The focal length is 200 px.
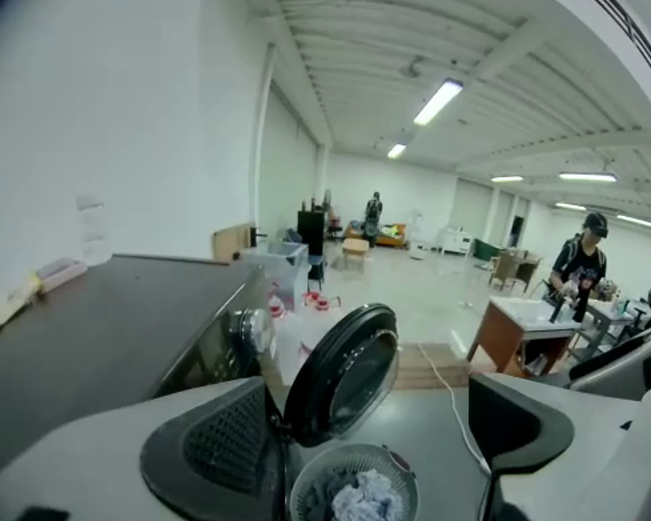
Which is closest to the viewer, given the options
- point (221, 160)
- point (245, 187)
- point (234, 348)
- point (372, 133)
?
point (234, 348)

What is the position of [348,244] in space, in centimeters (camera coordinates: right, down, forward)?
(42.8, -31.1, 385.7)

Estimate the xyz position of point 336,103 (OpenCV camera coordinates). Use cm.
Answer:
(7.3, -270.8, 306.3)

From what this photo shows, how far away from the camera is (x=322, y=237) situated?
303.9 centimetres

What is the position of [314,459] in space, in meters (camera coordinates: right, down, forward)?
(-0.060, 0.560, 0.428)

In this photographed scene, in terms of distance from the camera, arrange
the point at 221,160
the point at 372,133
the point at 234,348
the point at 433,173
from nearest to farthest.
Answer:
the point at 234,348 → the point at 221,160 → the point at 372,133 → the point at 433,173

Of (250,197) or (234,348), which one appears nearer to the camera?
(234,348)

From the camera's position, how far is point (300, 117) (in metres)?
3.362

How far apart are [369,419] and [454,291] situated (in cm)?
298.1

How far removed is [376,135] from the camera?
13.718 feet

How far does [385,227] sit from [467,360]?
16.266 ft

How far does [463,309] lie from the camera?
2.345 meters

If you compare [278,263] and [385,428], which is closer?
[385,428]

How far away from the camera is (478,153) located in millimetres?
3488

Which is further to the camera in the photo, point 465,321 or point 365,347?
point 465,321

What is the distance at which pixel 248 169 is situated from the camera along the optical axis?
1.760m

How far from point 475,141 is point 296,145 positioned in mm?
3425

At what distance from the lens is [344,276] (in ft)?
11.436

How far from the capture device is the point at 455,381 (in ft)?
3.257

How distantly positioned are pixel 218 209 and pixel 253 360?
4.696 ft

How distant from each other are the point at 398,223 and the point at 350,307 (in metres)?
4.079

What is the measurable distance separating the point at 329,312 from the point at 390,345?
1.812 ft

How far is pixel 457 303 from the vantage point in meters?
2.534
